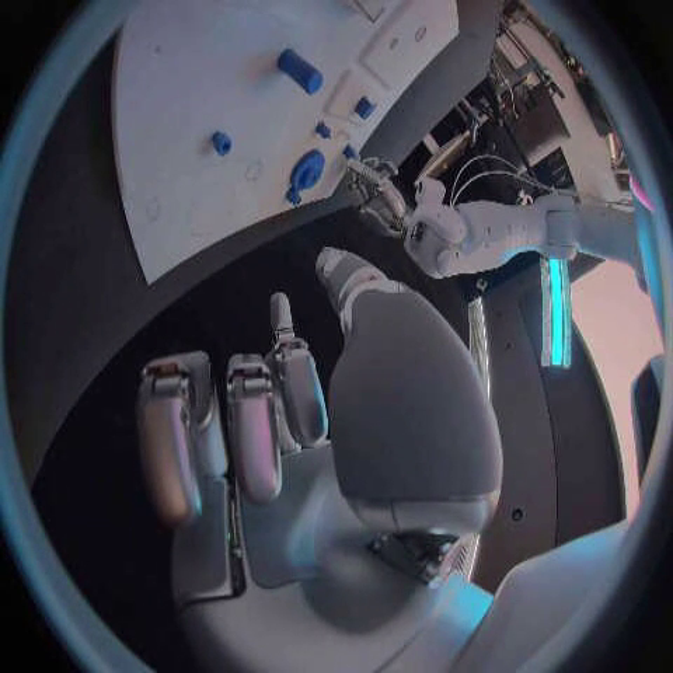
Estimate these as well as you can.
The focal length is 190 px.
Pixel (341, 152): how much farther than pixel (279, 129)? 121 mm
How far is pixel (237, 220) from where the picture was taken? 229 mm
What depth does the camera see pixel (309, 149) at? 217 mm
Is pixel (248, 163) less than 370 mm from the camera? Yep
